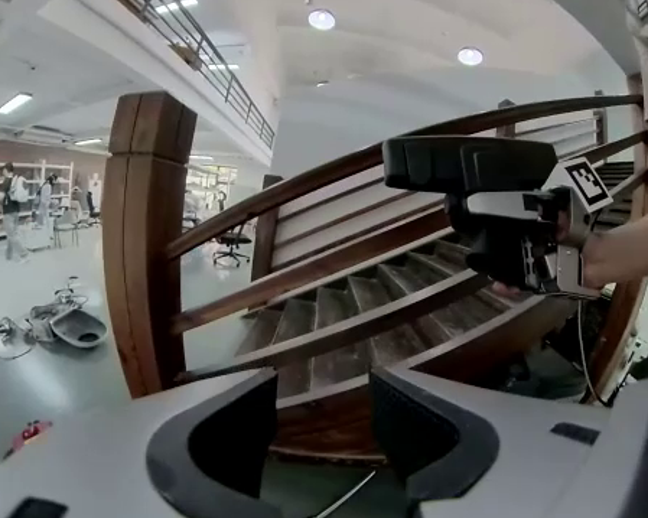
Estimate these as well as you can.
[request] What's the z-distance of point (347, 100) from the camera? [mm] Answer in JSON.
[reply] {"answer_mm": 1652}
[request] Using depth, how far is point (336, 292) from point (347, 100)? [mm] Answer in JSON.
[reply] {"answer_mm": 1655}
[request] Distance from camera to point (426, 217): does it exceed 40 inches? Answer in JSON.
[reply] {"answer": false}
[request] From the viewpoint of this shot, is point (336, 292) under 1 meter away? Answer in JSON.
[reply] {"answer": false}
